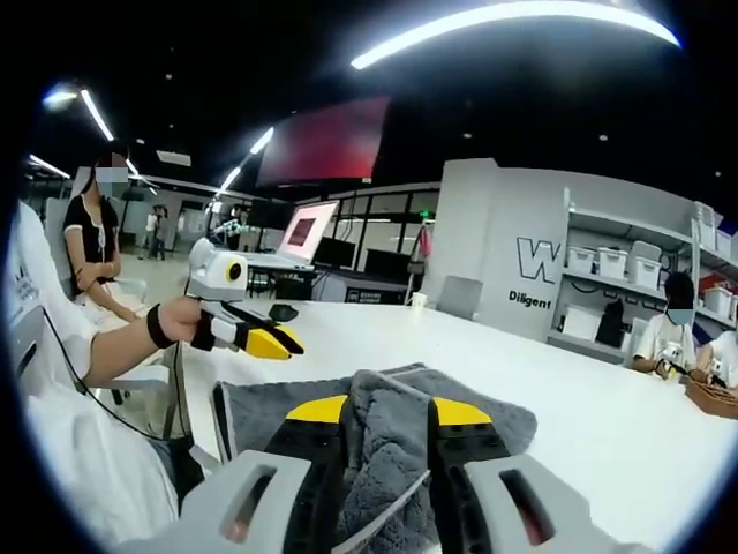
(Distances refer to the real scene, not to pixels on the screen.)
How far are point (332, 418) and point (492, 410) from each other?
0.956ft

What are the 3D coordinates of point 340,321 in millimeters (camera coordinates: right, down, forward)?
(-119, 97, 697)

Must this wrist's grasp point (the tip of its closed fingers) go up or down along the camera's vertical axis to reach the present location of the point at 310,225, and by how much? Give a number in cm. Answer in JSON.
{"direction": "up", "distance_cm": 28.5}

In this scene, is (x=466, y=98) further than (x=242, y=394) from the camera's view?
Yes

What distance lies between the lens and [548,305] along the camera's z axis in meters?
2.23

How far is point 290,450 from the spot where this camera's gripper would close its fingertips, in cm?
8.0

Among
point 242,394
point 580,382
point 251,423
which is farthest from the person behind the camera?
point 580,382

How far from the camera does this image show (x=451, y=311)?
2.63 metres

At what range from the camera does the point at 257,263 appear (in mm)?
649

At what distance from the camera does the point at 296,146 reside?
2.653 ft

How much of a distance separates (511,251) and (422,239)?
109.2cm

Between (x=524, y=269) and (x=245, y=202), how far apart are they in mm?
6798

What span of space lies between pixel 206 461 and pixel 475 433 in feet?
0.65

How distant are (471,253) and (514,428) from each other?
2.67m

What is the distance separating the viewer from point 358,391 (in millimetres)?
270

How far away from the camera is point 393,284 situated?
295.8 cm

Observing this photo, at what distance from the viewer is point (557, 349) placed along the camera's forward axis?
0.85m

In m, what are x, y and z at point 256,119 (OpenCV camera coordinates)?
(-1.834, -2.469, 2.589)

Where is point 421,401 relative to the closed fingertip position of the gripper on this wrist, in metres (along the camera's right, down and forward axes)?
(0.038, 0.086, 0.151)

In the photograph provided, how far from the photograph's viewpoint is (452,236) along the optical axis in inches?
111.78

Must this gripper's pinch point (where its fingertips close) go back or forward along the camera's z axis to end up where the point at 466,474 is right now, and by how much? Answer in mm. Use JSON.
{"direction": "back", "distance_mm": 72}

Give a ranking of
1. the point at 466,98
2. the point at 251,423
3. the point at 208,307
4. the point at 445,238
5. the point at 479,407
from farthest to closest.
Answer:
1. the point at 445,238
2. the point at 466,98
3. the point at 479,407
4. the point at 208,307
5. the point at 251,423

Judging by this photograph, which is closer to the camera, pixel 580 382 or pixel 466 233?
pixel 580 382

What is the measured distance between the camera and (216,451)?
0.458 ft

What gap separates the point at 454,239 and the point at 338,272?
4.726 feet

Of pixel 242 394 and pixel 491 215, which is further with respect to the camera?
pixel 491 215

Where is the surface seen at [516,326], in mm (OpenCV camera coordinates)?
(1532, 435, 2464)
